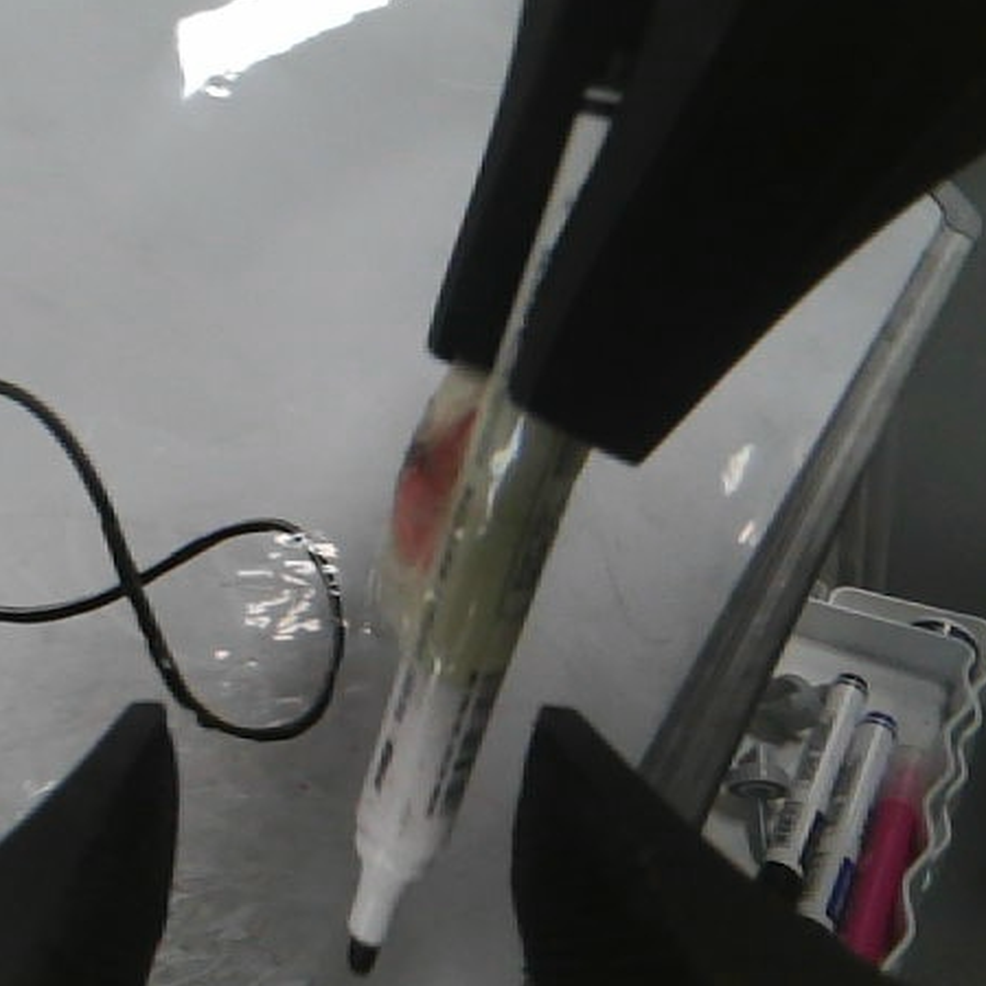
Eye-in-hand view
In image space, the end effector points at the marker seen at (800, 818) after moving down.
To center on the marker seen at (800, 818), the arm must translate right.
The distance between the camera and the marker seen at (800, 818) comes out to 448 mm.
